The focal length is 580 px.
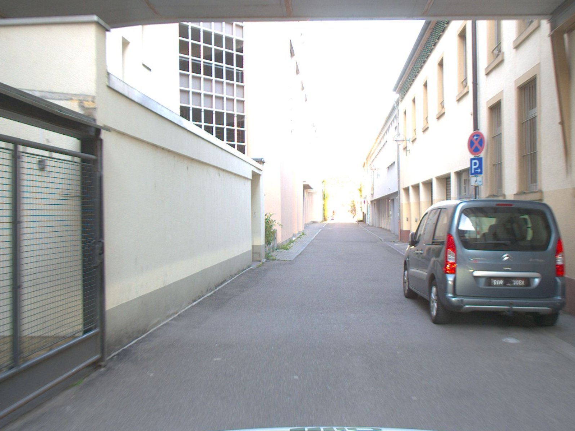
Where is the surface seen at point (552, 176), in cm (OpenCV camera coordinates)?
(458, -65, 990)

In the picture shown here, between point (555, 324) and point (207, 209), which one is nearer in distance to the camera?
point (555, 324)

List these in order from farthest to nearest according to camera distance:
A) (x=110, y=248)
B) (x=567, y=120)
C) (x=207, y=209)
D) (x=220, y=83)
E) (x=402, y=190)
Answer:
(x=402, y=190)
(x=220, y=83)
(x=207, y=209)
(x=567, y=120)
(x=110, y=248)

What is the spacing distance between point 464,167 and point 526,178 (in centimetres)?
530

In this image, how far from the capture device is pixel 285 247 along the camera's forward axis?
79.9ft

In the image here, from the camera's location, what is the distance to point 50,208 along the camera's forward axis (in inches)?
240

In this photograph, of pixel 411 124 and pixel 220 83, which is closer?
pixel 220 83

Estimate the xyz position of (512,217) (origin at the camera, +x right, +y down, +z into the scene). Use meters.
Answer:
(3.43, 0.04, 8.75)

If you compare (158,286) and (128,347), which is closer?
(128,347)

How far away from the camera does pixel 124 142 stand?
268 inches

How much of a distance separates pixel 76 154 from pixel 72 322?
5.37 ft

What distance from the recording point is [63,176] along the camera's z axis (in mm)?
5926

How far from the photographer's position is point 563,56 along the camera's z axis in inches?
351

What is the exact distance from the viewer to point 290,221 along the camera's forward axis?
28.7 meters

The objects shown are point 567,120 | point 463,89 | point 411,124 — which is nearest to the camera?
point 567,120

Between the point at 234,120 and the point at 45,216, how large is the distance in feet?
64.8

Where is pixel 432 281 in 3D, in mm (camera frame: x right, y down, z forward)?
(2200, 959, 8739)

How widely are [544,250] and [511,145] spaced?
4.87 meters

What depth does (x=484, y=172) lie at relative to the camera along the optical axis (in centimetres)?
1396

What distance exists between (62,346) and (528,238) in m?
5.86

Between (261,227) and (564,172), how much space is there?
35.6 feet

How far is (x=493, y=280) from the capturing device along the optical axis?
786 cm

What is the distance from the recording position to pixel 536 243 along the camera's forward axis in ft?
25.8
